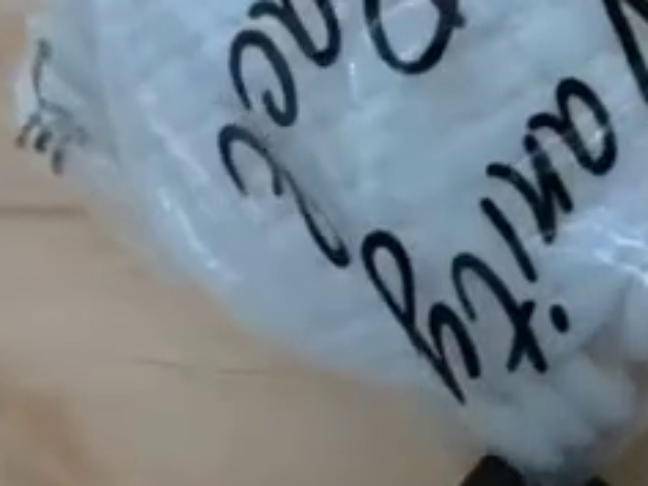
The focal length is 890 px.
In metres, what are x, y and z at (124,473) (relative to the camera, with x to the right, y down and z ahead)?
(-0.026, 0.031, 0.119)

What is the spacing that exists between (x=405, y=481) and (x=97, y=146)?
0.056 m

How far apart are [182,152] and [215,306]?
0.021 metres

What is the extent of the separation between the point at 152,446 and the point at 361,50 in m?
0.057

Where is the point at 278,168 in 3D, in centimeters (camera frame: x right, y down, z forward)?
(-0.5, -0.8, 10.5)

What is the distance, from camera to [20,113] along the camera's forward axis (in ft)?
0.434

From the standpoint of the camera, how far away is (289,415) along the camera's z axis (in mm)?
113

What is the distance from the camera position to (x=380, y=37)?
3.94 inches

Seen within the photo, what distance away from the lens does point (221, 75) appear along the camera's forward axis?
0.107 meters

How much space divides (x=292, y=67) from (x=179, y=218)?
23 mm

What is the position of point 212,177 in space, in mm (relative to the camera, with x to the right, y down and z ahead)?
(-13, -7, 109)

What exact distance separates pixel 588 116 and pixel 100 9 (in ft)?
0.194

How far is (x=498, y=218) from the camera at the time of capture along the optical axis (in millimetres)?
95

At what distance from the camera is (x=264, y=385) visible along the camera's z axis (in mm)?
115

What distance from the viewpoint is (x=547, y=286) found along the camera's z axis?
94 mm

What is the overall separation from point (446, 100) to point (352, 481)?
0.155 ft

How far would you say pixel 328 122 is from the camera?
102 mm

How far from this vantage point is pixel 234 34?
4.18 inches
